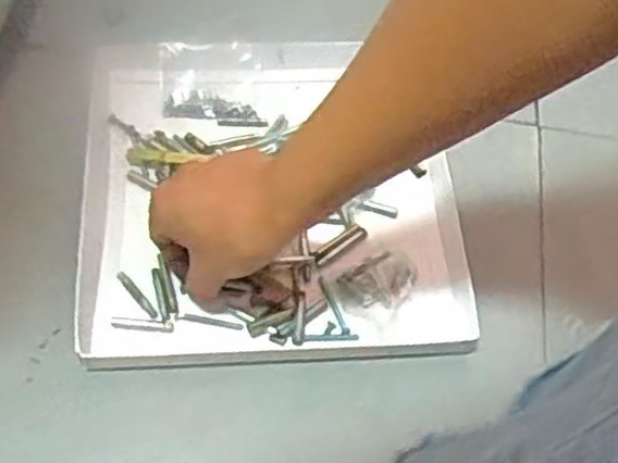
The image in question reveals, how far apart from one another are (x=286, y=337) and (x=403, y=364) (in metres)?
0.070

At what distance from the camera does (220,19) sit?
2.297 ft

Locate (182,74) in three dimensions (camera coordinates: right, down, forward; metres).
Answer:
(-0.089, -0.110, 0.550)

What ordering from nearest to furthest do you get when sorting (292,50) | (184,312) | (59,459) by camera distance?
(59,459) → (184,312) → (292,50)

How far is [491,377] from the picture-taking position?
450mm

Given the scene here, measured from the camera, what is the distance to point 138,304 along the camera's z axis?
45.9 cm

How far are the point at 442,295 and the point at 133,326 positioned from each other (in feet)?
0.596

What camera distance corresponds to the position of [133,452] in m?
0.421

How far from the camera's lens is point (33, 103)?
526mm

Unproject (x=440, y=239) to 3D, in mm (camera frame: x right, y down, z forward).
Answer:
(81, 5, 486)

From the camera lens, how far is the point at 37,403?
1.406 feet

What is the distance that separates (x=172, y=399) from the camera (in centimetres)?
43.8

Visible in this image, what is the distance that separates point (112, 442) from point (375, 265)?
0.181m

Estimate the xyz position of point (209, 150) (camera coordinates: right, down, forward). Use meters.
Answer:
(-0.065, -0.053, 0.516)

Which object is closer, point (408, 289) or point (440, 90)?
point (440, 90)

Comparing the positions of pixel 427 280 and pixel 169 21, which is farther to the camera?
pixel 169 21

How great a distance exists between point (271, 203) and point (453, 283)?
0.530 ft

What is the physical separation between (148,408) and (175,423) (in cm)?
1.7

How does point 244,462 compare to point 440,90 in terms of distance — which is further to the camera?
point 244,462

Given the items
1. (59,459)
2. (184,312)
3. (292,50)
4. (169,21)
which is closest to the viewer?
(59,459)

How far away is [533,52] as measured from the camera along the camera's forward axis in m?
0.273

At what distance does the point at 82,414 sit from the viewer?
429 mm

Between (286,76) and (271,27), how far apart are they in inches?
7.16
